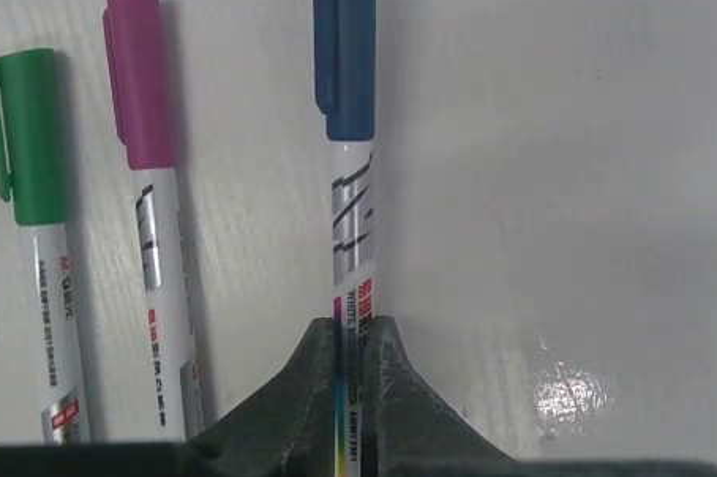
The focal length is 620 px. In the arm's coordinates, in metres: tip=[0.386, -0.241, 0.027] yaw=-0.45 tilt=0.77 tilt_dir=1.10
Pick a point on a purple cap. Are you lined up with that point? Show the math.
Purple cap: pixel (135, 38)
Where the gripper would land, going straight down: (357, 321)
Offset right in the image ≈ -0.051 m
Offset up in the image ≈ 0.069 m
Image right, in the arm's axes = (cos(yaw), sin(yaw)) = (cos(-0.45), sin(-0.45)) = (0.900, -0.435)
Image up, in the arm's axes = (-sin(yaw), cos(yaw)) = (0.435, 0.900)
Move = offset right × image right + offset up × image up = -0.051 × (0.900, -0.435) + 0.069 × (0.435, 0.900) = (-0.016, 0.084) m
Target = tip + move = (0.386, -0.241) + (-0.016, 0.084) = (0.370, -0.157) m
Distance to move = √((-0.016)² + 0.084²) = 0.086 m
Lined up (within 0.02 m)? 0.086 ≥ 0.02, so no
